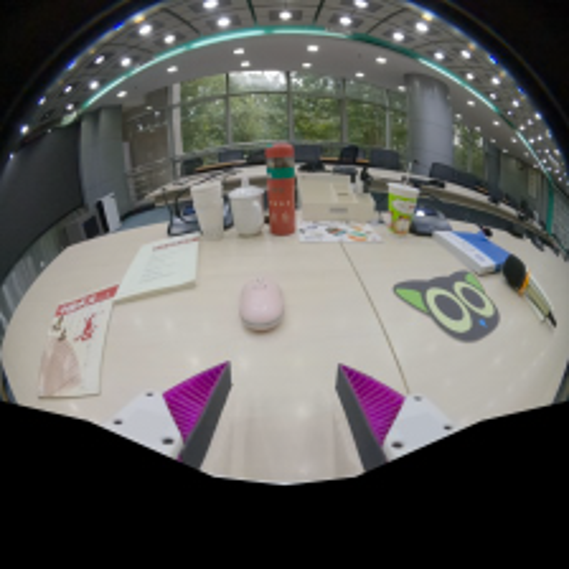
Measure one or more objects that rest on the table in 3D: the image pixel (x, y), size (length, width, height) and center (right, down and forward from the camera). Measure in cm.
pink computer mouse: [262, 308]; [7.9, 5.9, 2.9]; [-2.9, 3.1, 30.2] cm

